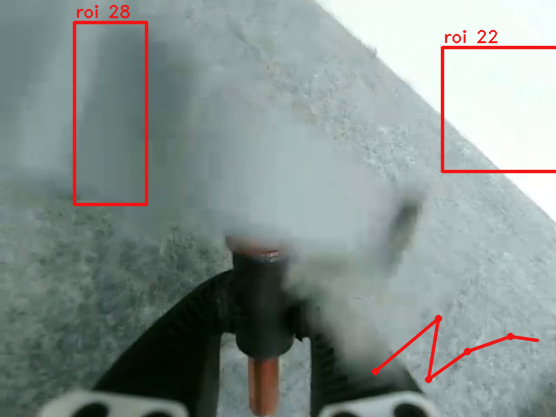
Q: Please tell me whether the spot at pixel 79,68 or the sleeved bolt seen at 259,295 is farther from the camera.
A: The spot at pixel 79,68.
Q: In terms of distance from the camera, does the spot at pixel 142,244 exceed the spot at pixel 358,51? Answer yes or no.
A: No.
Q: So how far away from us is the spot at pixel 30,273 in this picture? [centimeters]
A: 16.3 cm.
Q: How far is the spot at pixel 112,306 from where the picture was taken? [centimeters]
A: 17.0 cm.
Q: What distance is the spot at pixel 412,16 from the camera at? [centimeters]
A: 41.2 cm.
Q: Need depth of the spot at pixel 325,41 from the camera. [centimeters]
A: 41.4 cm.
